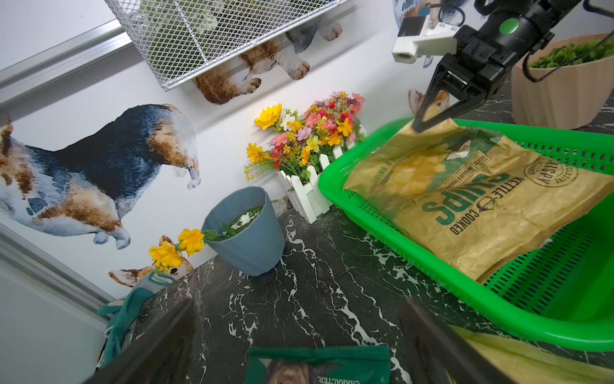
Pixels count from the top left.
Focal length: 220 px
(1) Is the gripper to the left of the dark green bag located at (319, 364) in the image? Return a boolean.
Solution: True
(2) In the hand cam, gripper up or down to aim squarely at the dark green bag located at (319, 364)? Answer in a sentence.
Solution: Going by the hand-eye camera, the hand must shift toward the dark green bag located at (319, 364) down.
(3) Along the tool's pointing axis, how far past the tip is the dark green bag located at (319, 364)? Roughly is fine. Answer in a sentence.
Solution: To be level with the dark green bag located at (319, 364), the gripper must still advance 8 cm.
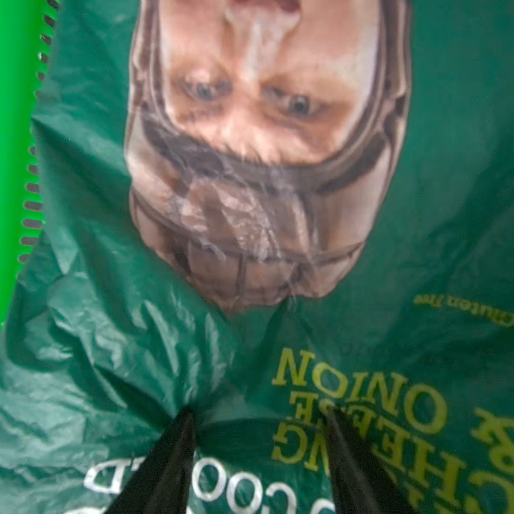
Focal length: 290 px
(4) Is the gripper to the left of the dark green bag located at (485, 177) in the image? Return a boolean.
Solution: True
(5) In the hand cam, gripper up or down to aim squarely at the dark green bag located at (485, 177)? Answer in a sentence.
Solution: Going by the hand-eye camera, the hand must shift toward the dark green bag located at (485, 177) up.
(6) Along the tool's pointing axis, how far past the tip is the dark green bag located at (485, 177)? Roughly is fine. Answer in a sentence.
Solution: To be level with the dark green bag located at (485, 177), the gripper must still advance 3 cm.
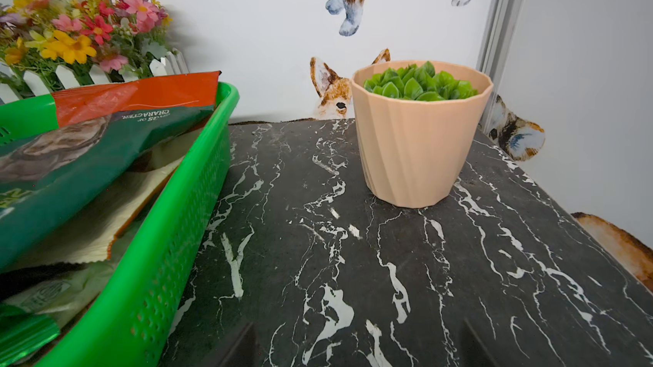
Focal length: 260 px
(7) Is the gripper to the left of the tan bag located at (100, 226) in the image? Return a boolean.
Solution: False
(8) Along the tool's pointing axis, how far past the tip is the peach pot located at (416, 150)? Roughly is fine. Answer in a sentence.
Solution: To be level with the peach pot located at (416, 150), the gripper must still advance 16 cm.
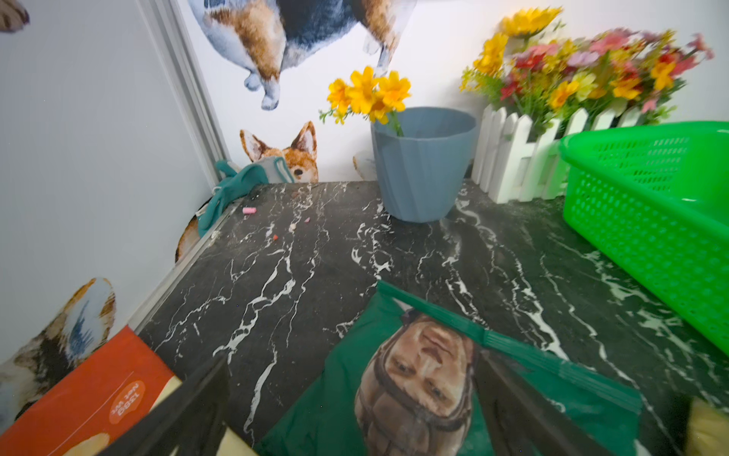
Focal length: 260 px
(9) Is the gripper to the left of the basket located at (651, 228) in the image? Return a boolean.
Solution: True
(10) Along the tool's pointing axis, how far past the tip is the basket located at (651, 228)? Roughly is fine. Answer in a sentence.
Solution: To be level with the basket located at (651, 228), the gripper must still advance 14 cm.
